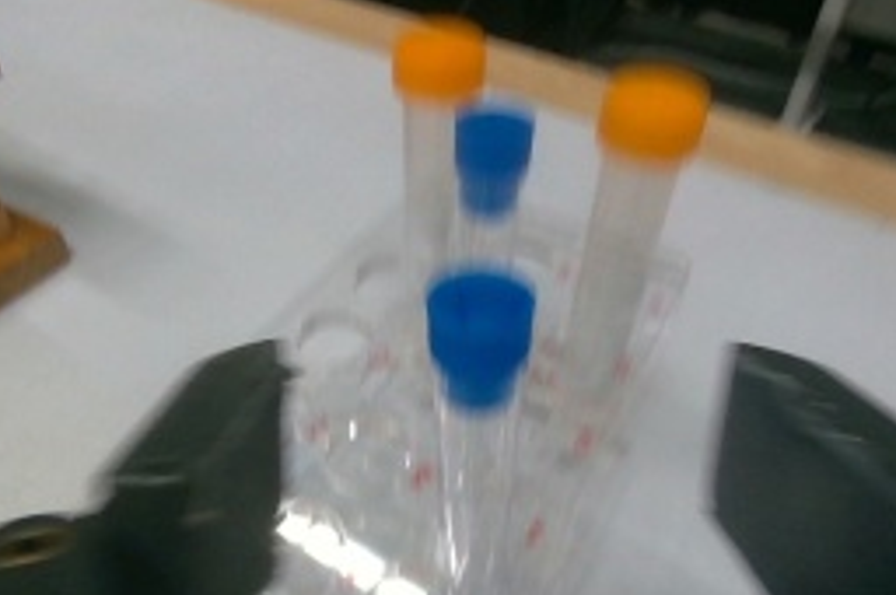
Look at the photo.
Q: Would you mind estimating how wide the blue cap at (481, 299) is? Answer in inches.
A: 0.6 inches
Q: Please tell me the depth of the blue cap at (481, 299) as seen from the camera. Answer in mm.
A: 112 millimeters
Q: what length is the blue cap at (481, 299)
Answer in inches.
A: 0.8 inches
